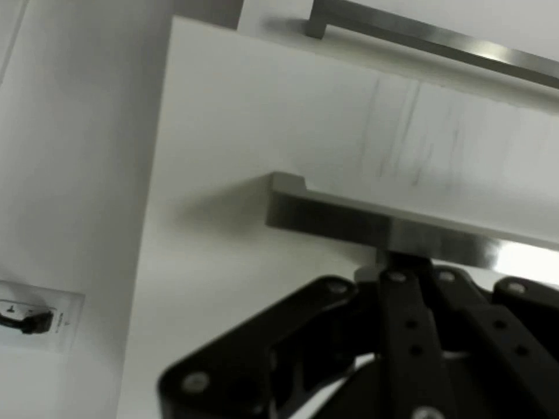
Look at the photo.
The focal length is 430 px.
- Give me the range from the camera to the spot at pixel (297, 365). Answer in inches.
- Around 4.1 inches.
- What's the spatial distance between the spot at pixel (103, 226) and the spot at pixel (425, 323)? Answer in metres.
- ~0.553 metres
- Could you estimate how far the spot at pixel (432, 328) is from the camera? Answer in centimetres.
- I'd say 9.3 centimetres.
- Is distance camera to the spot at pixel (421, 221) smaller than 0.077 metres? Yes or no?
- no
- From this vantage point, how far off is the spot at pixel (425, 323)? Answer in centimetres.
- It's about 9.4 centimetres away.
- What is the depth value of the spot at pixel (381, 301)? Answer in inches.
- Maybe 4.2 inches.
